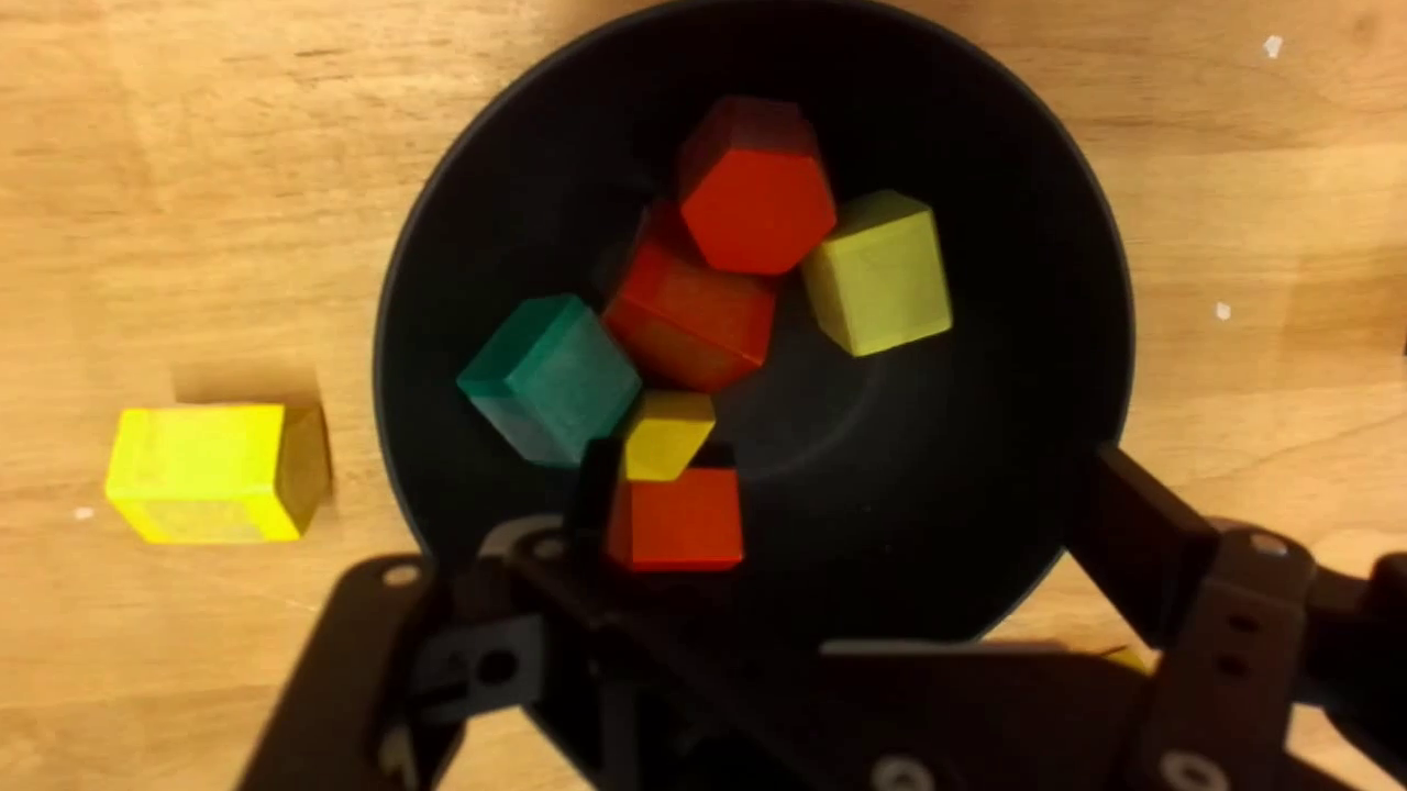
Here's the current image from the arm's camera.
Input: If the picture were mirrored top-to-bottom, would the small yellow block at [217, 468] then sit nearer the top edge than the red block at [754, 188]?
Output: Yes
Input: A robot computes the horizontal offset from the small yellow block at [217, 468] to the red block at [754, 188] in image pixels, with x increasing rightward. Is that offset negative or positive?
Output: Positive
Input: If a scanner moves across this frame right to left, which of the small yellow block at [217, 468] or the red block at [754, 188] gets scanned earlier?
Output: The red block
